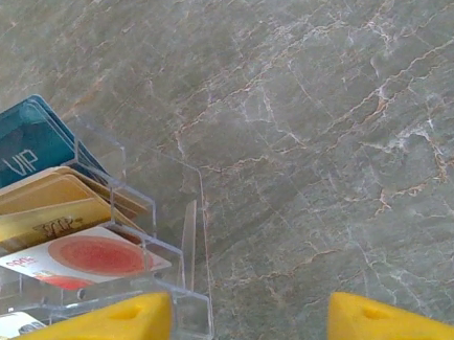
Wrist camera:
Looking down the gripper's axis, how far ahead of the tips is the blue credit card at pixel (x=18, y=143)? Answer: 10.7 cm
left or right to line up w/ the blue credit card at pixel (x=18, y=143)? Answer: Left
